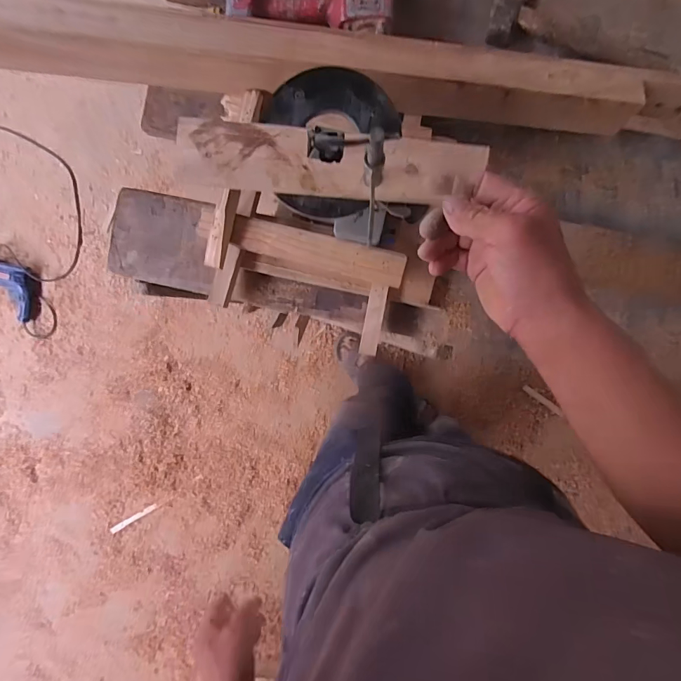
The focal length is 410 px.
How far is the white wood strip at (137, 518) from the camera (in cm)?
133.6
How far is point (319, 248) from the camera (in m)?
0.566
